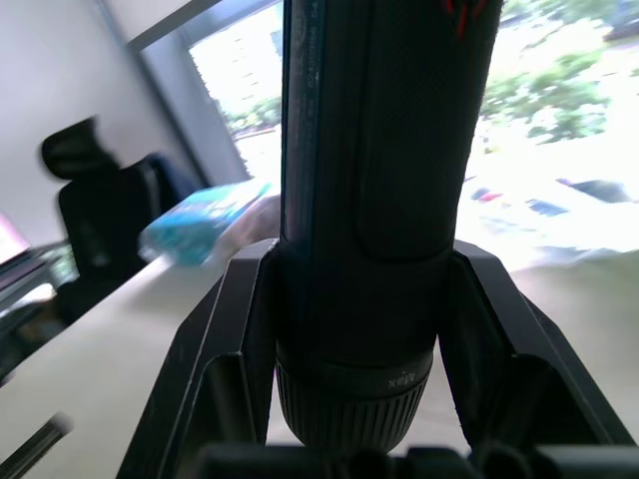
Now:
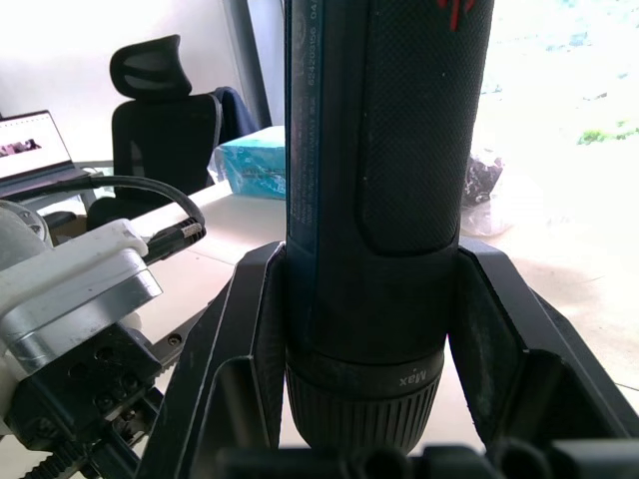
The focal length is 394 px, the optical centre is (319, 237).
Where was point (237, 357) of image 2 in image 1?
on the gripper
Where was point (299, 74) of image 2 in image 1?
on the gripper
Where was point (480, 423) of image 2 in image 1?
on the gripper
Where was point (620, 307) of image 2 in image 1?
hidden
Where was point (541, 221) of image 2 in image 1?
hidden
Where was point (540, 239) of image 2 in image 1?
hidden
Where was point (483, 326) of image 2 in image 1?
on the gripper
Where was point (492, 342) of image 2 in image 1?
on the gripper
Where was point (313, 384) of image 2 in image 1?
on the gripper
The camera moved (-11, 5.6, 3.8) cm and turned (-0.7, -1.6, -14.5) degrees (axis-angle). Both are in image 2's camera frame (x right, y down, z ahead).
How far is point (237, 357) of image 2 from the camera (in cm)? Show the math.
Same point in image 1: it moves with the camera, so can't triangulate
Depth by eye ≈ 5.9 cm
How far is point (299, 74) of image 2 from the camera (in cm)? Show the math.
Same point in image 1: it moves with the camera, so can't triangulate
Depth by eye ≈ 6.7 cm
